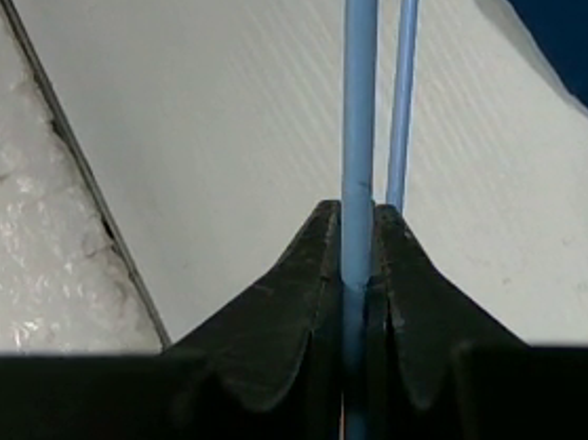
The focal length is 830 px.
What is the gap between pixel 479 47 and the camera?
301 mm

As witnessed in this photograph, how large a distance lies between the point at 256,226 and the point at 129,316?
0.194ft

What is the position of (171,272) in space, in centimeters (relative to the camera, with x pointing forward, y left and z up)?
(32.4, 4.6, -1.9)

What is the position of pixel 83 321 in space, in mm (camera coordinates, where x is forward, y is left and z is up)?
(330, 79, -37)

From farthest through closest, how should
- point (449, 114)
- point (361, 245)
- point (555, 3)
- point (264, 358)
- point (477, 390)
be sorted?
point (449, 114) > point (555, 3) > point (361, 245) > point (264, 358) > point (477, 390)

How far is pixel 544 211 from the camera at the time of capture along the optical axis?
0.298 metres

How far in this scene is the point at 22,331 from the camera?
335 mm

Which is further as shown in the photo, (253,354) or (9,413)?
(253,354)

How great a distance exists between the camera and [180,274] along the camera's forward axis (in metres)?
0.323

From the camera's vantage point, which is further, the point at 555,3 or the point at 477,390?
the point at 555,3

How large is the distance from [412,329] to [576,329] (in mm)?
229

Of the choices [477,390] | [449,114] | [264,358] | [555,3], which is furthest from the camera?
[449,114]

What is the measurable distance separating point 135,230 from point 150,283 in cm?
2.1

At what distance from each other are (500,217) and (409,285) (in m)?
0.209

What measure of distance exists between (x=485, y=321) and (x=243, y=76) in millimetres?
240

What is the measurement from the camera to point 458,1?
0.302 metres

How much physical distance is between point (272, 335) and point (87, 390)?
53 mm

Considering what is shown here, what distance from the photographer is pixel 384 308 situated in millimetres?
94

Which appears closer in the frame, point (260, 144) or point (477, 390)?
point (477, 390)

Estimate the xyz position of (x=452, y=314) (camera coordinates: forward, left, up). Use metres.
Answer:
(0.091, -0.017, -0.010)

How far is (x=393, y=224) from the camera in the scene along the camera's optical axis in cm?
12.9

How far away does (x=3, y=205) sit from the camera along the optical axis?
33.6 centimetres

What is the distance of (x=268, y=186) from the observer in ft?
1.039
